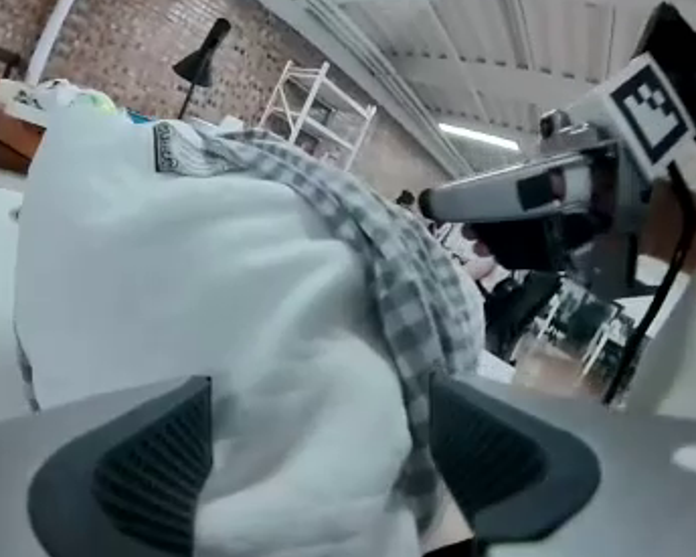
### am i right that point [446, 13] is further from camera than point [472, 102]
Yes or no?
No.

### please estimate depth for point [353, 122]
3.71 m.

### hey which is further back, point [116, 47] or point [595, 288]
Point [116, 47].

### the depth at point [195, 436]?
0.08 m.

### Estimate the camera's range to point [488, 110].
4.04 m.

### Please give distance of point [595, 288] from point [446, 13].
3.40 m.

